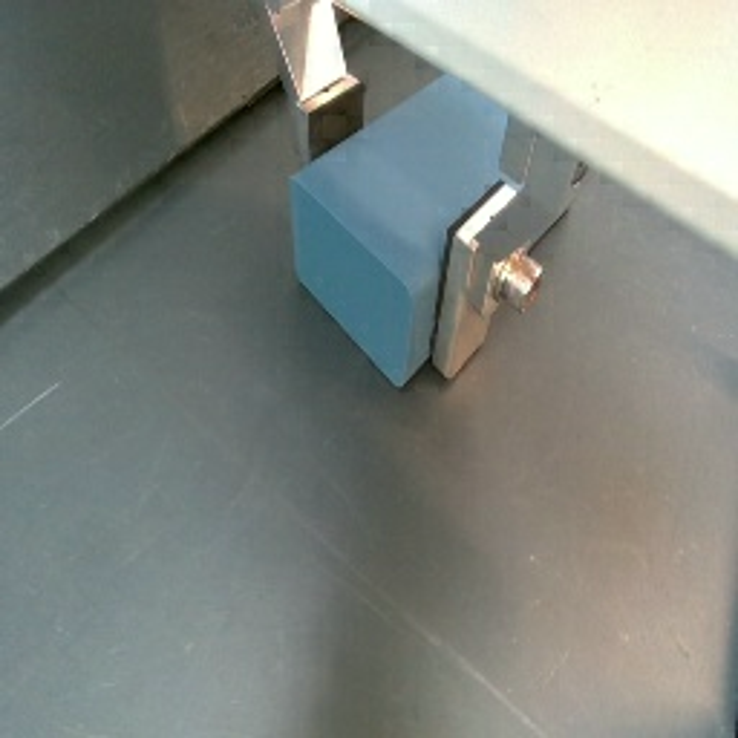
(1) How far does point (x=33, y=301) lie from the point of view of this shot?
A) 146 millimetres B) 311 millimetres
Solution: A
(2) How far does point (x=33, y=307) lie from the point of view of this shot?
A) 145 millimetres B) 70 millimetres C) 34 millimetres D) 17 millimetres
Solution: A
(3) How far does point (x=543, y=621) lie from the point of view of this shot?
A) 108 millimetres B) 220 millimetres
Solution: A
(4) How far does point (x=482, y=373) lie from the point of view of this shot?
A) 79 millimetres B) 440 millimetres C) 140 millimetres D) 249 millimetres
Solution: C
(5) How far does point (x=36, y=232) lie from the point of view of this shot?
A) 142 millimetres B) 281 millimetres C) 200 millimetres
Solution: A
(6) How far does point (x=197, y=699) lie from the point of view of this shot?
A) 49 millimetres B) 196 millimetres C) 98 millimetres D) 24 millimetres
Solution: C
